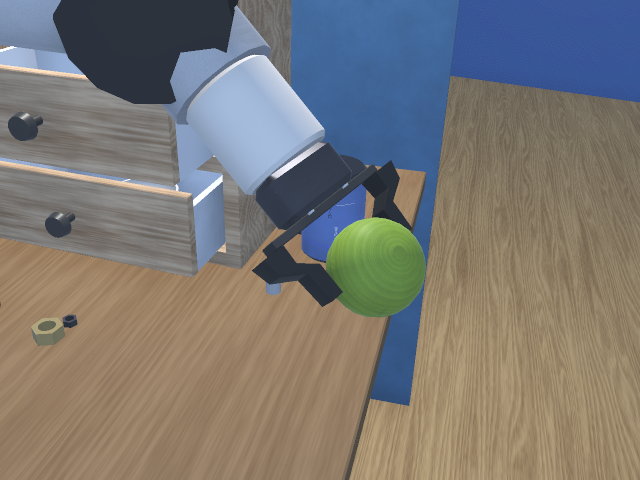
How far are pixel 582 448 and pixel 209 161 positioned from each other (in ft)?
3.651

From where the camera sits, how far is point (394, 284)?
405 millimetres

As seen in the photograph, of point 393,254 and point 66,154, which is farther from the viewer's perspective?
point 66,154

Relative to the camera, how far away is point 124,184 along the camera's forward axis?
67.7cm

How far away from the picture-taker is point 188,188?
0.850 m

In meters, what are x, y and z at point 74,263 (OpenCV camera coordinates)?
(-0.281, 0.027, 0.754)

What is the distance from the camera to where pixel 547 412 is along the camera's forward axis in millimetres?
1501

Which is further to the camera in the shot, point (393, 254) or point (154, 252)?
point (154, 252)

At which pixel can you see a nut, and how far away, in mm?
(48, 331), 620 mm

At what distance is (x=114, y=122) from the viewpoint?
0.612 metres

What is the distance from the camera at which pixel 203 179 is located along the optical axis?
2.744ft

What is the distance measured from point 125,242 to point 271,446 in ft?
0.976

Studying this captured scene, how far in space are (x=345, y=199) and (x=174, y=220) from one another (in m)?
0.187

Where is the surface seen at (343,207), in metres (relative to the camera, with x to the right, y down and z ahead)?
(0.026, -0.036, 0.732)

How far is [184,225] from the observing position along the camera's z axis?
67.0cm

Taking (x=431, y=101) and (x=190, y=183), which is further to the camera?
(x=431, y=101)

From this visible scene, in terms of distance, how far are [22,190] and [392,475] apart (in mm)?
936

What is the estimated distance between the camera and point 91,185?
0.684 metres
